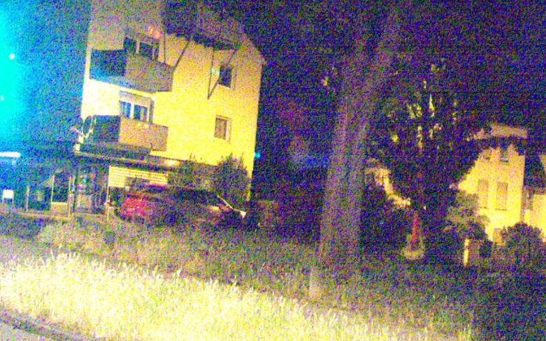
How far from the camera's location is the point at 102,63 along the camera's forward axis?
31.7 metres

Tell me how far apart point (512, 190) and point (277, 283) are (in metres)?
33.4

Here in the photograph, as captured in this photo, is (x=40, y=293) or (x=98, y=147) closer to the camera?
(x=40, y=293)

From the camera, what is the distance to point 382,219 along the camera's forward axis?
2122 cm

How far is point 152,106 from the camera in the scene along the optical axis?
34070mm

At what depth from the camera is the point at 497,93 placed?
20988 mm

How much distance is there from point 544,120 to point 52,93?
3118cm

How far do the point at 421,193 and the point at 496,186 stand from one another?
16.5 m

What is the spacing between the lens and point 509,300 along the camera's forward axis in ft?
36.3

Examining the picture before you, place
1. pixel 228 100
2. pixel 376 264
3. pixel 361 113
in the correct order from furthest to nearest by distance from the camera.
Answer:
pixel 228 100 → pixel 376 264 → pixel 361 113

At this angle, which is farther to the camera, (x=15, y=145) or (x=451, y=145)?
(x=15, y=145)

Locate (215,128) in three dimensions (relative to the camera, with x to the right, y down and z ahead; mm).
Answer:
(-2791, -2047, 37043)

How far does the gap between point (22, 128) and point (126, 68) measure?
6.38 metres

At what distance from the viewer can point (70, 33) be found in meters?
32.1

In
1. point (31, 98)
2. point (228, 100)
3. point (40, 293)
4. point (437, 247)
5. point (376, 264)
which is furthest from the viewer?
point (228, 100)

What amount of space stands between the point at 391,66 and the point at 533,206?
33614mm

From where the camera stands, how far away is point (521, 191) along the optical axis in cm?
4064

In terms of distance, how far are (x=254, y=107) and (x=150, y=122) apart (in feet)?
23.0

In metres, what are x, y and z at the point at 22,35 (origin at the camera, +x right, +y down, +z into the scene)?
(-11.20, -5.87, 34.53)

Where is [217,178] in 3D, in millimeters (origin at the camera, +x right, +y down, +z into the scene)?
(-2438, 391, 33341)

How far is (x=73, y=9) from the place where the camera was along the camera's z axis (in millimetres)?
32170

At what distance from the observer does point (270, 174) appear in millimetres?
54316

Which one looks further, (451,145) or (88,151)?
(88,151)
